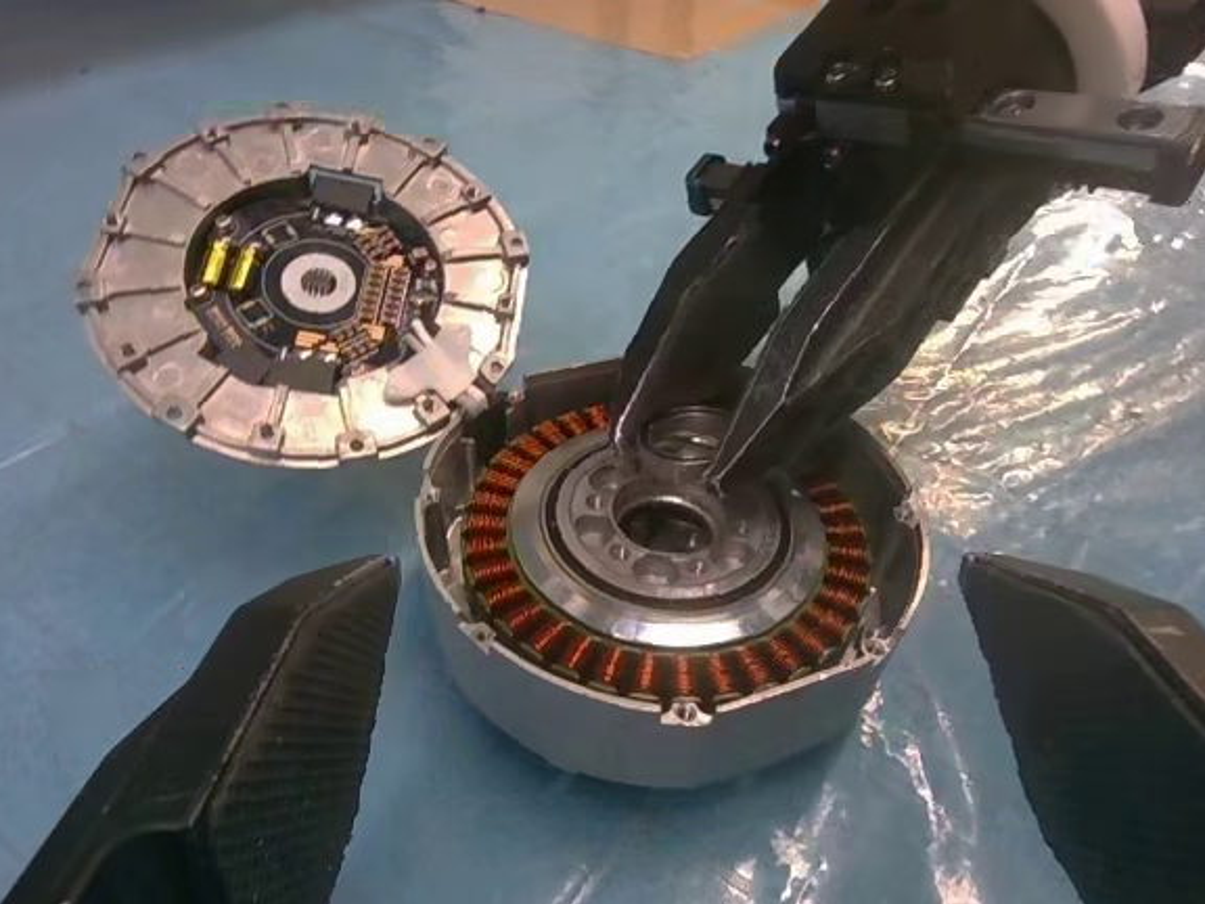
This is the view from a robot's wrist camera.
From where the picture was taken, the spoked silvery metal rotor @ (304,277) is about 17.6 centimeters away.
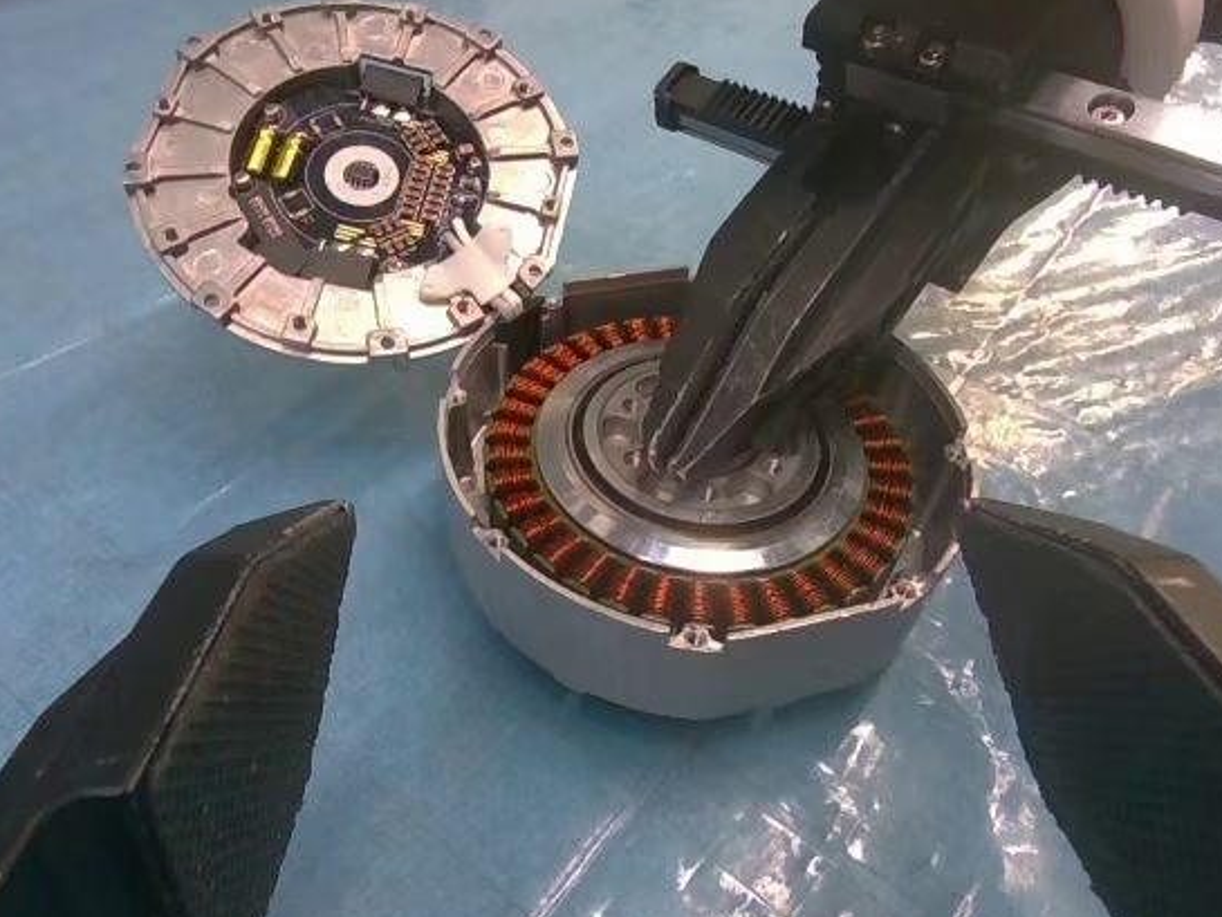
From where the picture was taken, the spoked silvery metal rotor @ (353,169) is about 18.4 centimeters away.
